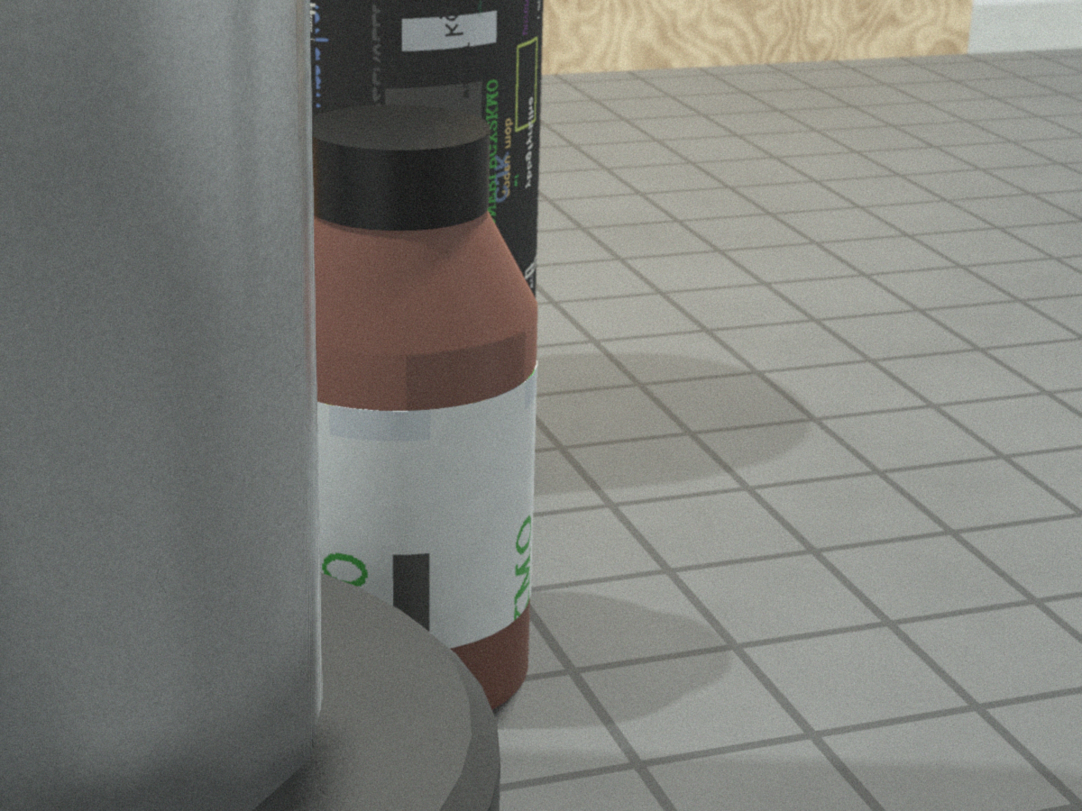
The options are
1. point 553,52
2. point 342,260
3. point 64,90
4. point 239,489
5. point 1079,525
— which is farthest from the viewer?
point 553,52

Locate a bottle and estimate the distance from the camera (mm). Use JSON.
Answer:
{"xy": [425, 382], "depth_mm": 308}

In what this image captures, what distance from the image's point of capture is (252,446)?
0.23 m

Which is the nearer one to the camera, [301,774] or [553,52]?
[301,774]

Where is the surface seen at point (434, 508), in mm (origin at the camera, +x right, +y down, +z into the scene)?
(-17, 17, 316)

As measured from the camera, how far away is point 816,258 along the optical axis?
0.58m

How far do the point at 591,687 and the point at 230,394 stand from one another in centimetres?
14.0

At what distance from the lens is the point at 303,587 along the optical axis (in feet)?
0.81

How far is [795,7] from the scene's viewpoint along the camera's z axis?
1.01 meters

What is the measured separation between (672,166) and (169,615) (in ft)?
1.54

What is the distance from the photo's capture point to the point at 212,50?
8.21 inches

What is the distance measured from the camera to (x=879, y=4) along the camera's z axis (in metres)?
1.03

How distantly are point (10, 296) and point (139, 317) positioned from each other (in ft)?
0.05

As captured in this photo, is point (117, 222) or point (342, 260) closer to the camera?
point (117, 222)

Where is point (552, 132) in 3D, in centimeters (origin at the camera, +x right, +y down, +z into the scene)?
(0.4, -10.0, 71.6)

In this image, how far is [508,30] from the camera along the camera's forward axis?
38.9 cm

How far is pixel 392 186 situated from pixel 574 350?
204mm

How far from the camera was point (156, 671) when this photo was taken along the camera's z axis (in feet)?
0.75
